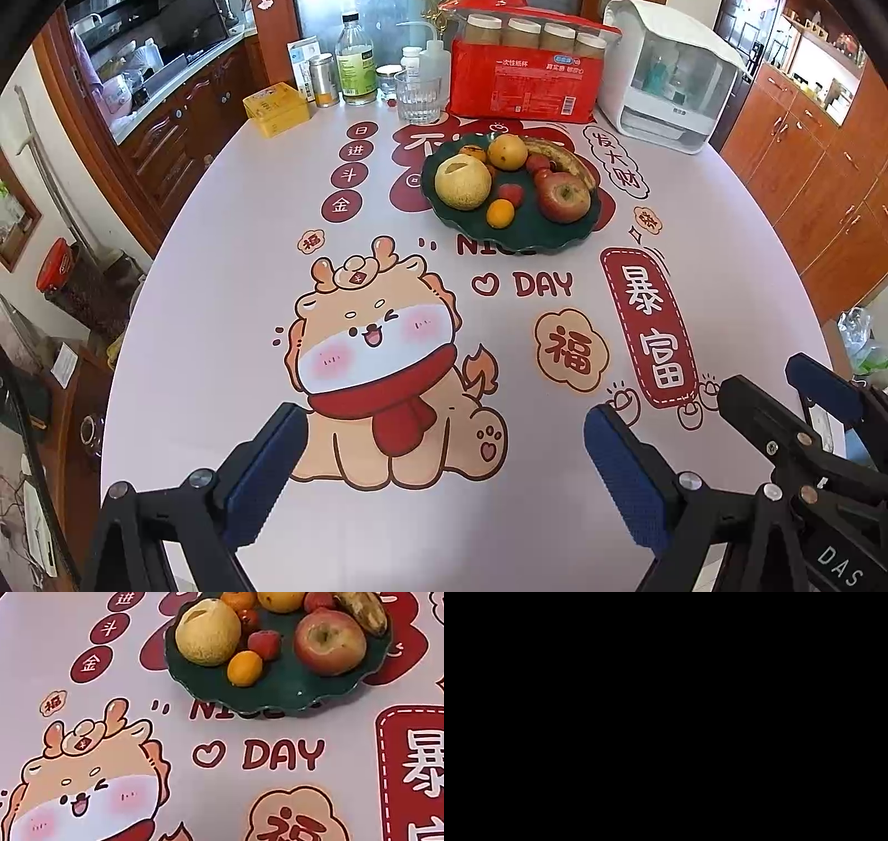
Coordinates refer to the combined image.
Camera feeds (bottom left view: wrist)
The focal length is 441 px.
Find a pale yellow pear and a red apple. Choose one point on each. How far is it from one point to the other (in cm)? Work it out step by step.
Pale yellow pear: at (207, 632), depth: about 40.9 cm
Red apple: at (329, 640), depth: about 38.9 cm
Difference in the image plane: about 11.6 cm
Depth difference = 40.9 - 38.9 = 2.0 cm
Total distance = sqrt(difference in the image plane^2 + depth difference^2) = sqrt(11.6^2 + 2.0^2) = 11.8 cm
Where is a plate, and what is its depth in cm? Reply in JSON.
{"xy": [285, 693], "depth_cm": 41.9}
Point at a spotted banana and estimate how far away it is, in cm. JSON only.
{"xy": [356, 596], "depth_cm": 43.9}
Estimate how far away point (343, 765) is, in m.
0.37
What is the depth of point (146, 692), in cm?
44.8
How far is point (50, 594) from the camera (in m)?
0.61
